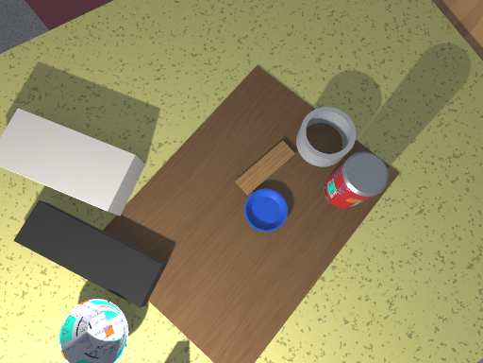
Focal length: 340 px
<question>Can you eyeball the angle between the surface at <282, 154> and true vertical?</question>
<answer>roughly 89°</answer>
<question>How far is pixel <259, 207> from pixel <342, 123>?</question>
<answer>roughly 20.7 cm</answer>
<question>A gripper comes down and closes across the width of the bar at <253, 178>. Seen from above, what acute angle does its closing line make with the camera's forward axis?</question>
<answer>roughly 41°</answer>
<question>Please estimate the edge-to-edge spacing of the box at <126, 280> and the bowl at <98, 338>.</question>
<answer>roughly 1.3 cm</answer>
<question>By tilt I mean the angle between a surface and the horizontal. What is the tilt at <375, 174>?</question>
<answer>roughly 0°</answer>
